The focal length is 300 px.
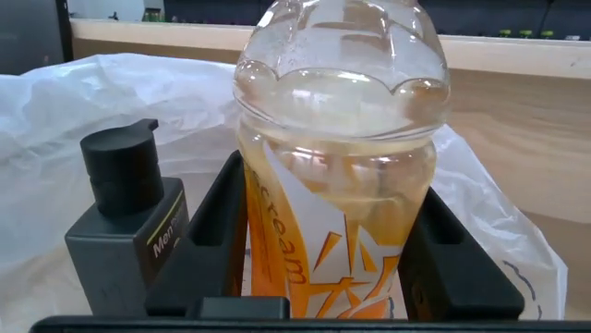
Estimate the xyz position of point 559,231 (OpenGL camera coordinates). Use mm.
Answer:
(247, -59, -286)

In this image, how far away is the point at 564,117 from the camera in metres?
0.254

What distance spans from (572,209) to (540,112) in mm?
101

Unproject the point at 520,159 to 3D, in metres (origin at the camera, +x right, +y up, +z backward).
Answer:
(0.208, 0.008, -0.282)

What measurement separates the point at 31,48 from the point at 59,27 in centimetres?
3.4

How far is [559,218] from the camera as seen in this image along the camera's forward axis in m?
0.289

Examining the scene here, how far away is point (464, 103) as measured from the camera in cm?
27.7

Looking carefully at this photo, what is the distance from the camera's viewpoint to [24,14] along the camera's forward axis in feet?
0.923

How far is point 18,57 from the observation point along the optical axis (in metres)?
0.292

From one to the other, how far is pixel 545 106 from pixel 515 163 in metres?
0.055

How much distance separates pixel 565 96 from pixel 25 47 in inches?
19.12

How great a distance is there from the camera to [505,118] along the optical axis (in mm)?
271

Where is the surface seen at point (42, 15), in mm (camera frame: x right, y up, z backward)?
(-247, 149, -294)

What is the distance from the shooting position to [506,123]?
27.2cm

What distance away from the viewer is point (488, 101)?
26.9cm

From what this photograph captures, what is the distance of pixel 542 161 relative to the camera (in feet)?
0.906
